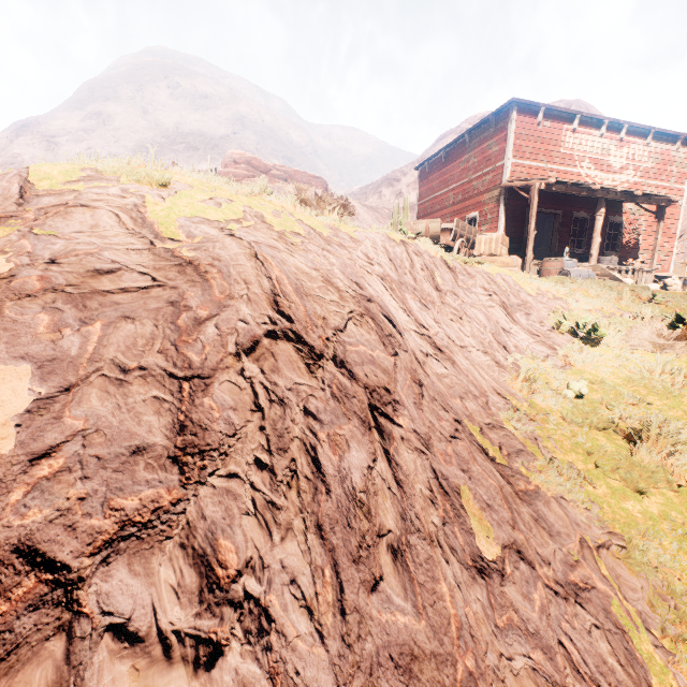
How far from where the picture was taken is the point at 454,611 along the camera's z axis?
65.1 inches

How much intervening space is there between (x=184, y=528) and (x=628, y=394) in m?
5.60

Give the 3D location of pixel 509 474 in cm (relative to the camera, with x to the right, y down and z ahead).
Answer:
(132, 104, 273)

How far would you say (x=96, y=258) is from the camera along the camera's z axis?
7.43 feet

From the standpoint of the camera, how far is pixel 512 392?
4535mm

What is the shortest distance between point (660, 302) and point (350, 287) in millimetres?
9022

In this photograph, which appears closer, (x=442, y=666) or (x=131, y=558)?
(x=131, y=558)

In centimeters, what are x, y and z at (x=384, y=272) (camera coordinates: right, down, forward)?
(60, -103, 498)

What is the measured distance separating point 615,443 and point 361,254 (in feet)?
12.6

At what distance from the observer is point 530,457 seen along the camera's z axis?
3.13 metres

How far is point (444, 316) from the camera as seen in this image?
5.36m

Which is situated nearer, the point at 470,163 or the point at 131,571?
the point at 131,571

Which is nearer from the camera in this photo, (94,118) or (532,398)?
(532,398)

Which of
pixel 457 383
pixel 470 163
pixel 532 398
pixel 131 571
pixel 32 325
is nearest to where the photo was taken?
pixel 131 571

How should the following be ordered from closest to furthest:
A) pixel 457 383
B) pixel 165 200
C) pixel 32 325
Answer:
pixel 32 325
pixel 165 200
pixel 457 383

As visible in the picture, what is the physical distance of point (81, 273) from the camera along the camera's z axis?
2.08m

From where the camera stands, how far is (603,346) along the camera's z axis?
6098 mm

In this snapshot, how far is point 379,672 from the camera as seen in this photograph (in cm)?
126

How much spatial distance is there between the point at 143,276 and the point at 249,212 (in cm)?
221

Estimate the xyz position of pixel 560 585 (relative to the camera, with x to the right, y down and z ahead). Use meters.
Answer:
(1.35, 1.50, 2.13)

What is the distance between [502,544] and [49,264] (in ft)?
10.7

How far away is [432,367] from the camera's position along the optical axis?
382 cm

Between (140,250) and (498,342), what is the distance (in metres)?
5.00
